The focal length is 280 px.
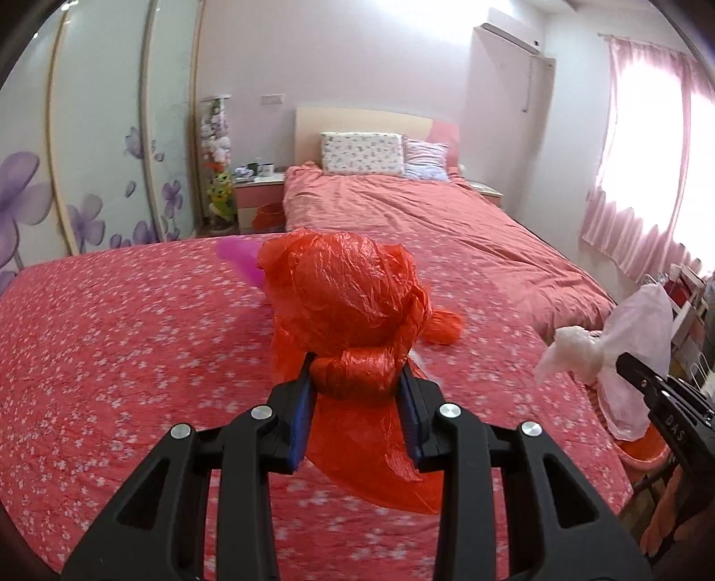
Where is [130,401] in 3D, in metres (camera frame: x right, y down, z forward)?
(-0.223, 0.108, 0.188)

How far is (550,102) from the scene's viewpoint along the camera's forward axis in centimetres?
193.2

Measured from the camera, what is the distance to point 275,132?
195.9 cm

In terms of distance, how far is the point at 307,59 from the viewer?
1628mm

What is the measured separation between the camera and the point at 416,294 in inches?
4.54

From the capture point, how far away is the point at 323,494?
0.162 m

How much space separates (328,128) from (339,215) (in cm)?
115.8

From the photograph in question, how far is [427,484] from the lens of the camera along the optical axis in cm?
10.1

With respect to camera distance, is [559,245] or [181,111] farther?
[559,245]

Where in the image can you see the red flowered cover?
[112, 340]

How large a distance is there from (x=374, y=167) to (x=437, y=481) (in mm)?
2185

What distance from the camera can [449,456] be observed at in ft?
0.201

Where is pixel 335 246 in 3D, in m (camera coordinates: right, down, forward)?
(-0.009, -0.019, 0.117)

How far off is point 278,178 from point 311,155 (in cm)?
36.5

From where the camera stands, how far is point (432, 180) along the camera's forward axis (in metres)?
2.089

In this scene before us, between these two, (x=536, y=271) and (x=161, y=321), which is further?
(x=536, y=271)

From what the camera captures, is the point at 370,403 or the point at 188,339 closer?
the point at 370,403

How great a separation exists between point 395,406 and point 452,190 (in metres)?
2.145
